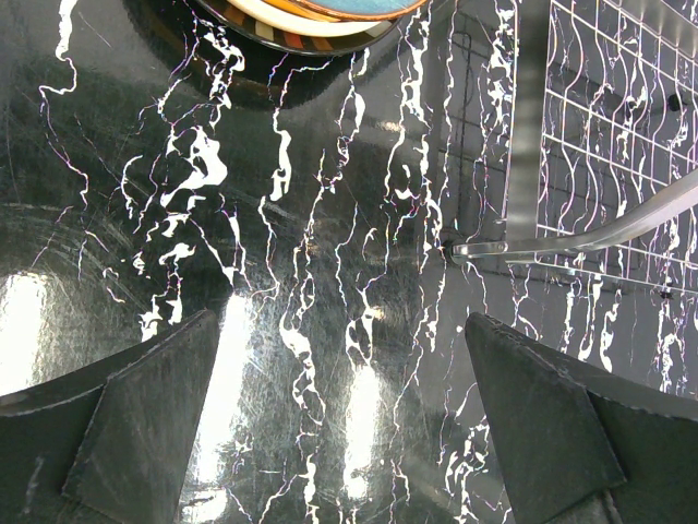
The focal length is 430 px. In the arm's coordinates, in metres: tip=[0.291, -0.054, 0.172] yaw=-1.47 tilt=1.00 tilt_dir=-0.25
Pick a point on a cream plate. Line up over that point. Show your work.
Cream plate: pixel (331, 30)
Where the gripper would land: (234, 301)
Error right in the picture ≈ 0.046 m
Error up in the picture ≈ 0.180 m
Picture right, in the arm's axes = (cos(yaw), sin(yaw)) = (cos(-1.47), sin(-1.47)) = (0.101, -0.995)
Picture up, in the arm's axes = (-sin(yaw), cos(yaw)) = (0.995, 0.101)
Move = error right × picture right + error up × picture up = 0.046 × (0.101, -0.995) + 0.180 × (0.995, 0.101) = (0.184, -0.028) m
Goal = tip + move = (0.291, -0.054) + (0.184, -0.028) = (0.475, -0.082) m
Distance to move = √(0.184² + (-0.028)²) = 0.186 m
Lined up before the move (within 0.02 m)? 0.186 ≥ 0.02, so no
